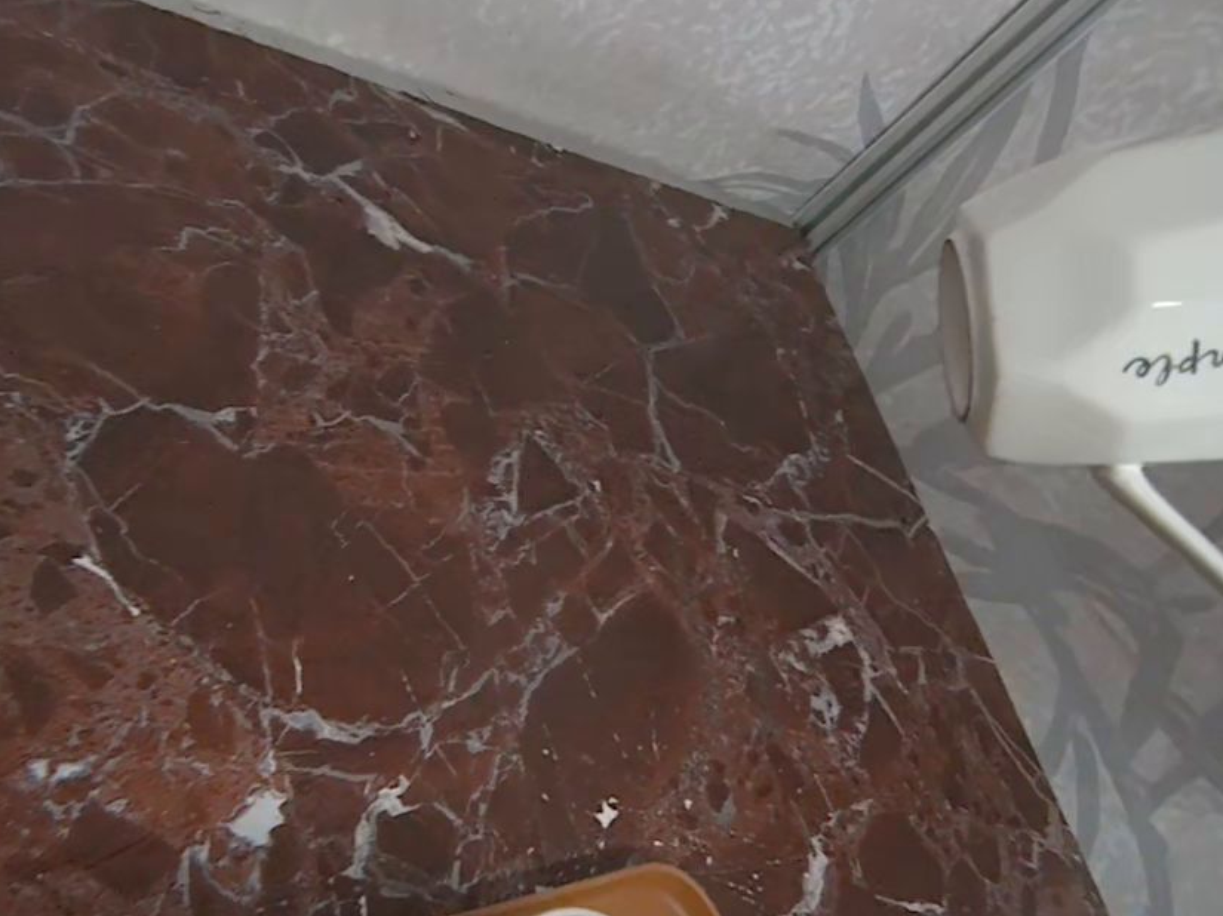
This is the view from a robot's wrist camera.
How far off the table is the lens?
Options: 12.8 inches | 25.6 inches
12.8 inches
